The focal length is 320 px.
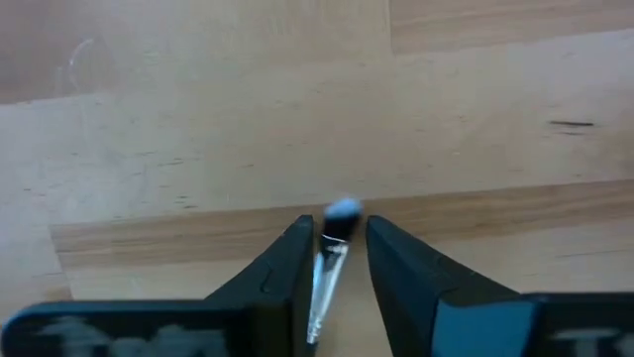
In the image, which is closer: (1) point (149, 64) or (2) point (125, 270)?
(1) point (149, 64)

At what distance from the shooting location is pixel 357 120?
9.0 cm

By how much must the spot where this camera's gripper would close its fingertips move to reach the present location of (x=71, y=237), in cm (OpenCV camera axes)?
(-9.9, 0.4, 0.6)

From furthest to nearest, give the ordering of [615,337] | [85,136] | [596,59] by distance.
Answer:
[85,136] > [596,59] > [615,337]

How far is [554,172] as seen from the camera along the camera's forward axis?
0.279ft

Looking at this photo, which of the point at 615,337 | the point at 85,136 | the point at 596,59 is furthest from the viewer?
the point at 85,136

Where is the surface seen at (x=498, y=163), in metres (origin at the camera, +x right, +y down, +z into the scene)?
(0.050, -0.003, 0.087)

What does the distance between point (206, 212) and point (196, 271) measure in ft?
0.08

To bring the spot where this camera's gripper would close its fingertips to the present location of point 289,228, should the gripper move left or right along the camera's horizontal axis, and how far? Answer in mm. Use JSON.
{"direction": "left", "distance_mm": 18}

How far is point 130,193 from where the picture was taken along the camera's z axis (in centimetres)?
10.7

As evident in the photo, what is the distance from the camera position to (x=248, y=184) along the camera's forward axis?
100 mm

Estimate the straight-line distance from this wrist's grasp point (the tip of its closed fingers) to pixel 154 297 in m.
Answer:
0.07

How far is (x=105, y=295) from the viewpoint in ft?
0.40

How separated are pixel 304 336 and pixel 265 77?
0.07 m

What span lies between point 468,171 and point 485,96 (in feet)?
0.07

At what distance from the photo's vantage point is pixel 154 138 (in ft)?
0.33

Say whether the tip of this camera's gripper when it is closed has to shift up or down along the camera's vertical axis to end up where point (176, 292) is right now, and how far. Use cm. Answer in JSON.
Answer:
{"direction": "down", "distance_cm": 2.4}

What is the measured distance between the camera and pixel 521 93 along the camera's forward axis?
0.267 feet

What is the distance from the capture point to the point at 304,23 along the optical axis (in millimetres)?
86

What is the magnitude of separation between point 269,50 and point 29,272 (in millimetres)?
126

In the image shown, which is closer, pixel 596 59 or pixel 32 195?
pixel 596 59

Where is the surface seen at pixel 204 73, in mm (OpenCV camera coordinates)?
(-32, -29, 93)

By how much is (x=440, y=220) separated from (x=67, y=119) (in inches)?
4.77

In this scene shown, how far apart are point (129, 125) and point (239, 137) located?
0.04 metres

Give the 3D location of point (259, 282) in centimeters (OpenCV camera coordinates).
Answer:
(-1.1, 2.1, 6.2)

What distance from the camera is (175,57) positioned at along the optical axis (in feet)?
0.30
